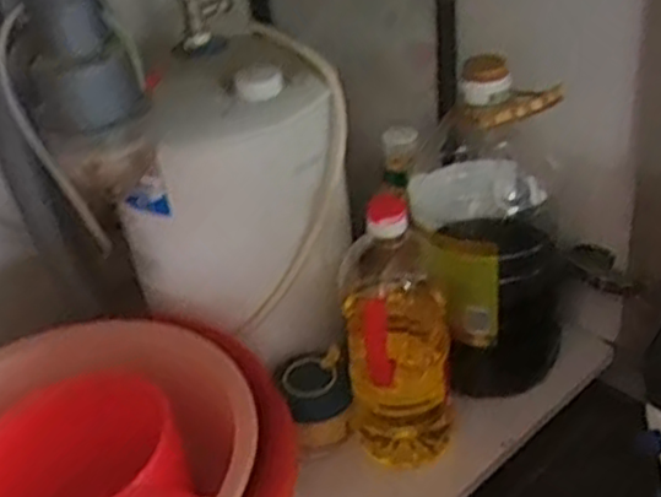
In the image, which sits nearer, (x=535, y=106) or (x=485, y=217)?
(x=535, y=106)

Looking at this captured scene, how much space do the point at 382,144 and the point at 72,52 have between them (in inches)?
13.92

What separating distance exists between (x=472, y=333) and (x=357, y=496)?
0.19 meters

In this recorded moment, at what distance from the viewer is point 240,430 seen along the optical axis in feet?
2.32

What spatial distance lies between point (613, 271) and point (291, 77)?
15.83 inches

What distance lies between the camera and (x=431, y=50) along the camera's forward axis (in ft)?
3.12

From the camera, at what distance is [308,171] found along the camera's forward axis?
859mm

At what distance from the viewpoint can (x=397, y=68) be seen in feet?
3.41

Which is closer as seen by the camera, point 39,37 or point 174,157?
point 39,37

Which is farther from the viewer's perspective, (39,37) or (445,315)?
(445,315)

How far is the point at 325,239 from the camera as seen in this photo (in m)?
0.89

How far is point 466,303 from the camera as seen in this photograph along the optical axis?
0.84m

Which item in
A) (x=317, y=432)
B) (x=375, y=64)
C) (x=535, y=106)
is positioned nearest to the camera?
(x=535, y=106)

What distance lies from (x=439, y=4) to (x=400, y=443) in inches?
17.37

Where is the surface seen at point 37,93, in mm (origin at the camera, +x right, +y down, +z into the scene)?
(-225, -118, 693)

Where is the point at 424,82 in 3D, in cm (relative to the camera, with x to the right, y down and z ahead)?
(10.6, -18.6, 99.7)

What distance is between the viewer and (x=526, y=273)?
0.84m

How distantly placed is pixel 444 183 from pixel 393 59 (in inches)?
8.95

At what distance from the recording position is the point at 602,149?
986 mm

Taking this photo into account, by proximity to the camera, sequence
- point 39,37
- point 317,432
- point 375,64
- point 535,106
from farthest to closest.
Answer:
point 375,64, point 317,432, point 535,106, point 39,37

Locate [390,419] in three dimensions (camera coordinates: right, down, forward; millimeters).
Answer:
(58, 163, 842)

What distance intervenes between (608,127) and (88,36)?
538 millimetres

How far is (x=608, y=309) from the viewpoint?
0.94 m
